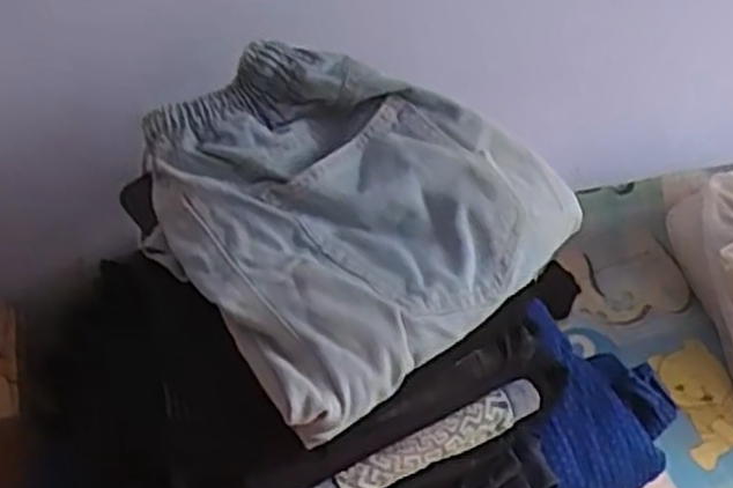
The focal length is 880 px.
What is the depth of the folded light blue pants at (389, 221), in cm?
60.9
